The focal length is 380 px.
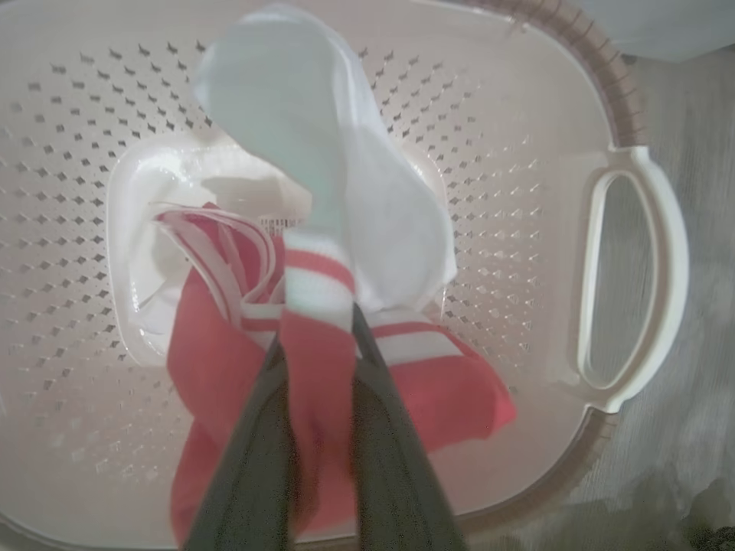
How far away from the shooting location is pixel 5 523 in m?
0.143

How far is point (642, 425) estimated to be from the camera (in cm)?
45.2

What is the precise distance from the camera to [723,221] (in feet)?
1.508

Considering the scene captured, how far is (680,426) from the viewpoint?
47.3 centimetres

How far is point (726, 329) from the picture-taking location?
0.482 m

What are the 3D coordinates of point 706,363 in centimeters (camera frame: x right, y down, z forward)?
(41.8, 10.8, 47.7)

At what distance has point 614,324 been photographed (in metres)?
0.425

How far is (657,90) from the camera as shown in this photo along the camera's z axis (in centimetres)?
40.9

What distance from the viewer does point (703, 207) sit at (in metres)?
0.447

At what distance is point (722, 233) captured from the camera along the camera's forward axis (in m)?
0.461
